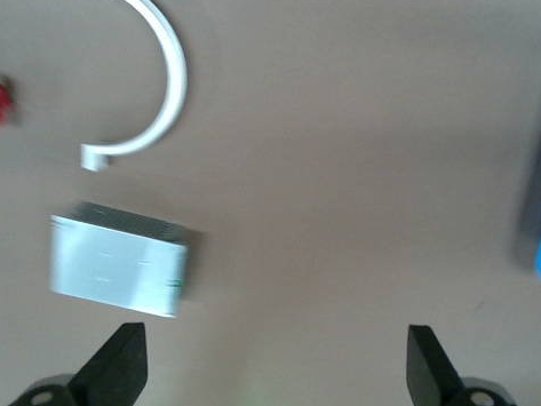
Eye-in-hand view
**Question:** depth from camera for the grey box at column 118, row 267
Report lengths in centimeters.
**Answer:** The camera is 48.0 cm from the grey box at column 118, row 267.

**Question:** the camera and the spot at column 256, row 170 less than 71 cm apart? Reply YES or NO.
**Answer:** YES.

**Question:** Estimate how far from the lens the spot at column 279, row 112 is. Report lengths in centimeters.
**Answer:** The camera is 42.8 cm from the spot at column 279, row 112.

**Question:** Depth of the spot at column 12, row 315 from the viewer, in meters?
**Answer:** Close to 0.573 m.

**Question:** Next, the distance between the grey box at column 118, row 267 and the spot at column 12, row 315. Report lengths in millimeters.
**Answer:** About 196 mm, straight-line.

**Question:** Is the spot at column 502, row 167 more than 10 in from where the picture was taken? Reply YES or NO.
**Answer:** YES.

